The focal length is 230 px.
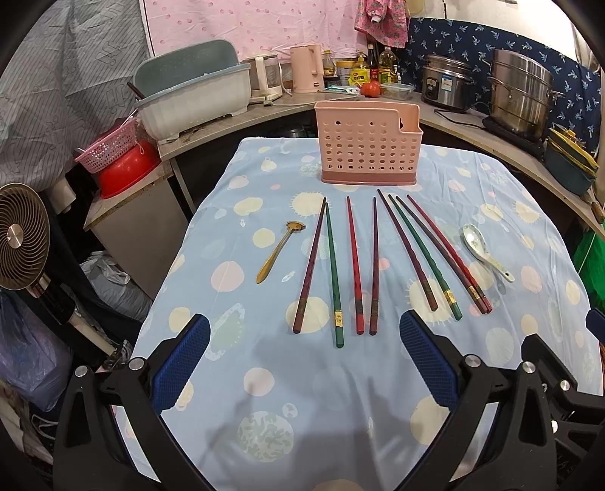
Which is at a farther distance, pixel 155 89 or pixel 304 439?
pixel 155 89

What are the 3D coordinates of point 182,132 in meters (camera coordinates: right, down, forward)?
(-0.419, -0.394, 0.664)

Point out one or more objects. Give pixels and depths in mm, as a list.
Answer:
- light blue cloth (302, 396): 180 mm
- white ceramic spoon (482, 247): 271 mm
- small golden spoon (278, 250): 317 mm
- pink utensil holder (369, 145): 360 mm

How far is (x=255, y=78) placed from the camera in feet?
2.55

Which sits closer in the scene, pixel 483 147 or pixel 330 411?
pixel 330 411

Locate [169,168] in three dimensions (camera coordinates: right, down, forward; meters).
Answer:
(-0.436, -0.252, 0.643)

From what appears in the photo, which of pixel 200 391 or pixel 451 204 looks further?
pixel 451 204

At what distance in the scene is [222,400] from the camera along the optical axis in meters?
0.18

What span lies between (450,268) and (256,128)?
28.24 inches

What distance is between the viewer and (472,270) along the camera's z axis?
0.25 metres

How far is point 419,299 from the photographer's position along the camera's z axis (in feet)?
0.79

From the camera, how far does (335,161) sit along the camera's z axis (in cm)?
39.9

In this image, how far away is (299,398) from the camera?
0.18m

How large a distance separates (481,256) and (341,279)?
0.680 feet

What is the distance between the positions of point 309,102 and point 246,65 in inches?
10.43

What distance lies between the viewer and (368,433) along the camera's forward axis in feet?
0.48

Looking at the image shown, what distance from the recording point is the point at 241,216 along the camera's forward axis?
376 millimetres

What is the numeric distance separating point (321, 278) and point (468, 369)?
225 millimetres
